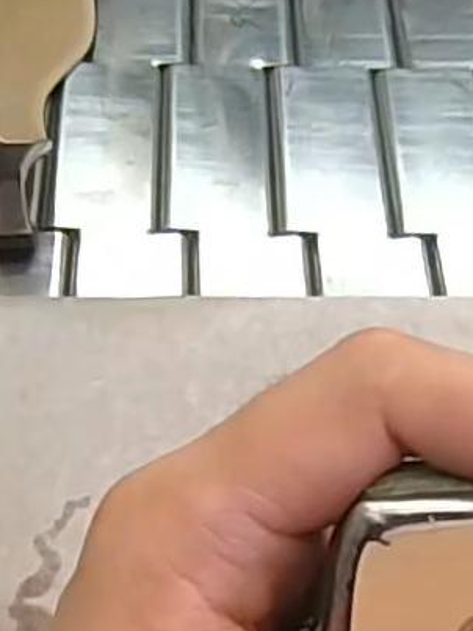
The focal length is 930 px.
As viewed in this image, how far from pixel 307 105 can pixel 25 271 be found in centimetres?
19.8

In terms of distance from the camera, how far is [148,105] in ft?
1.795

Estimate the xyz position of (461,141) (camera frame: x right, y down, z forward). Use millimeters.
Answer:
(128, -99, 552)

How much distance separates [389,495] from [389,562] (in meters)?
0.013

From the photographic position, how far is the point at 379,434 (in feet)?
0.438

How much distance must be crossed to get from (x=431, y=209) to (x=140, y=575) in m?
0.421

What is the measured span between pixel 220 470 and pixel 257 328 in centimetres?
27.3

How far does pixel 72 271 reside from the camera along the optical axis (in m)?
0.485

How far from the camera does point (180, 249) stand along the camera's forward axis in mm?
500

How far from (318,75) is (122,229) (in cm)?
16.3

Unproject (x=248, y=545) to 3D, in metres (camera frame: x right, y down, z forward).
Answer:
(0.002, 0.034, 0.136)

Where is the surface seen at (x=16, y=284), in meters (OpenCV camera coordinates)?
(-0.114, -0.016, 0.474)

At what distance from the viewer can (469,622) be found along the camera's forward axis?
12.8cm

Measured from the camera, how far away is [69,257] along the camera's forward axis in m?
0.489

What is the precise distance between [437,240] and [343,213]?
0.052m

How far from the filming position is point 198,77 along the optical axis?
56.4 centimetres

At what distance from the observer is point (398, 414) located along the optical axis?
132 mm

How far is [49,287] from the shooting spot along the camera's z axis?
477mm
